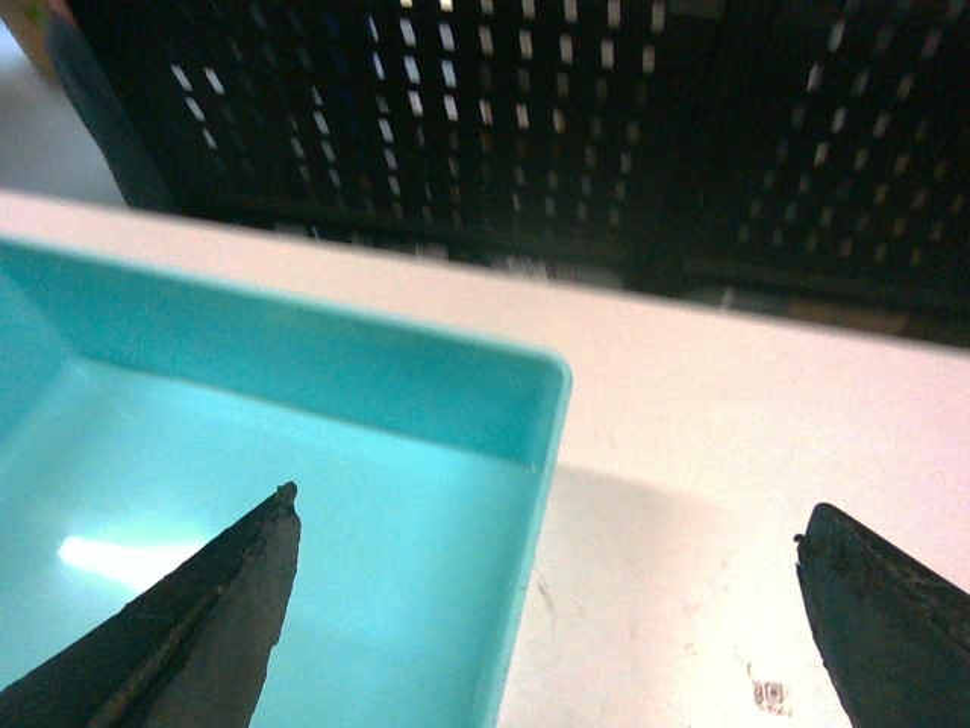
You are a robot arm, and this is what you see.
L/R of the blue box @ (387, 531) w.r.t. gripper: Left.
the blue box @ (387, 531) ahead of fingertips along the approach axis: 6 inches.
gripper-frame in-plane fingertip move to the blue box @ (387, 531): Left 3 inches / down 6 inches.
